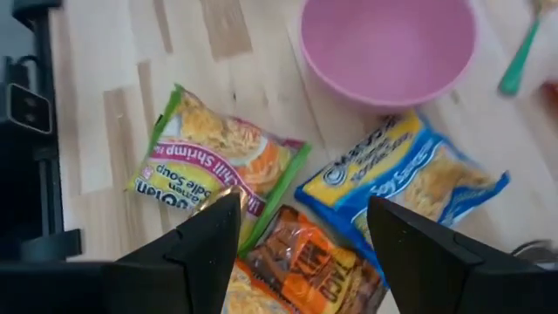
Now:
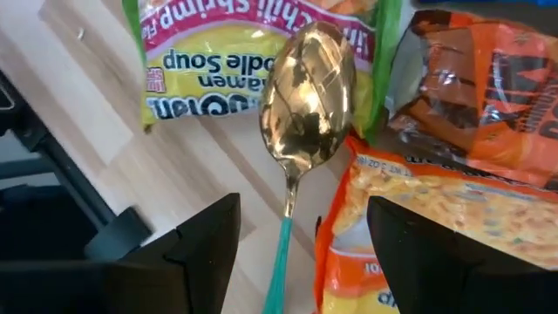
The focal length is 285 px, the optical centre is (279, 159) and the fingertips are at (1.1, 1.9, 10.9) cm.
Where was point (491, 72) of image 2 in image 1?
[304, 248]
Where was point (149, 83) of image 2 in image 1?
[143, 171]
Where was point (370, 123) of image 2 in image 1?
[243, 246]
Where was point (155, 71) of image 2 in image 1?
[150, 168]
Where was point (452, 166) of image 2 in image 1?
[275, 289]
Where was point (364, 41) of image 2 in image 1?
[256, 205]
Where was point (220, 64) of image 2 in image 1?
[183, 183]
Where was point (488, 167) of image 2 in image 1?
[291, 299]
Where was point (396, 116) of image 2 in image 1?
[255, 249]
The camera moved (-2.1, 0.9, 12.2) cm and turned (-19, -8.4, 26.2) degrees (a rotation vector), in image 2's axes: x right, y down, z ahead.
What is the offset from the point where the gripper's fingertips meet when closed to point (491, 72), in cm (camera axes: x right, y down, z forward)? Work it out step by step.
Match in image 1: (304, 248)
Lens distortion: small
Without the rotation = (304, 248) rotated by (19, 8.4, -26.2) degrees = (360, 126)
Disparity in x = 360 − 491 = -131 px
Pixels from centre = 360 − 279 = 81 px
Depth = (focal length × move right − pixels from centre × move ahead) / disparity = (285 × (-2.1) − 81 × 12.2) / (-131) = (-598.5 − 988.2) / (-131) = -1586.7 / (-131) = 12.1 cm
Right of the camera = (x − centre x) × depth / focal length = (491 − 279) × 12.1 / 285 = 9.0 cm
Down from the camera = (y − centre y) × depth / focal length = (72 − 159) × 12.1 / 285 = -3.7 cm
From the fingertips = (right, down, depth) − fingertips = (9.0, -3.7, 12.1) − (1.1, 1.9, 10.9) = (7.9, -5.6, 1.2) cm
Between the fingers? no
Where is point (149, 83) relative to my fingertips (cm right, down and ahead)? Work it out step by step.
Match in image 1: (143, 171)
Lens distortion: small
Without the rotation = (143, 171) rotated by (19, 8.4, -26.2) degrees = (187, 128)
Disparity in y = 128 − 83 = 45 px
Pixels from centre = 128 − 159 = -31 px
Depth = (focal length × move down − pixels from centre × move ahead) / disparity = (285 × 0.9 − (-31) × 12.2) / 45 = (256.5 − (-378.2)) / 45 = 634.7 / 45 = 14.1 cm
Right of the camera = (x − centre x) × depth / focal length = (149 − 279) × 14.1 / 285 = -6.4 cm
Down from the camera = (y − centre y) × depth / focal length = (83 − 159) × 14.1 / 285 = -3.8 cm
From the fingertips = (right, down, depth) − fingertips = (-6.4, -3.8, 14.1) − (1.1, 1.9, 10.9) = (-7.5, -5.7, 3.2) cm
Between the fingers? no
